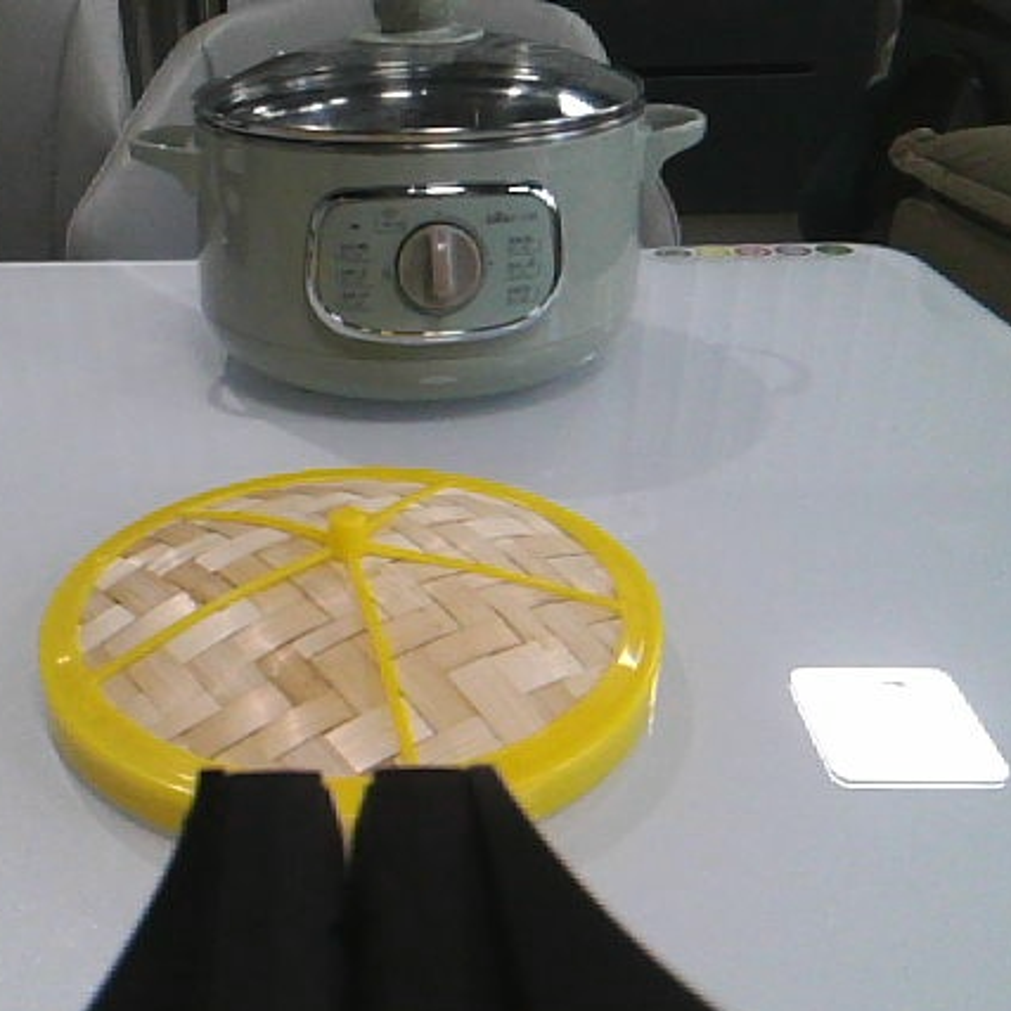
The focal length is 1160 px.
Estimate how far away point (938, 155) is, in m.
1.536
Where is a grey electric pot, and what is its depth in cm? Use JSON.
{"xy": [420, 202], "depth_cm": 53.5}
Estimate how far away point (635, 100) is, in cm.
57.9
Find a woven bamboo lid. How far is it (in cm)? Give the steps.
Pixel: (358, 635)
Edge pixels: (40, 657), (660, 637)
Apparent size = √((660 - 40)² + (657 - 637)²) = 620 px
Real size ≈ 21.2 cm
Depth = focal length × real size / apparent size = 1160 × 21.2 / 620 = 39.7 cm
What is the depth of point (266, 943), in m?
0.087
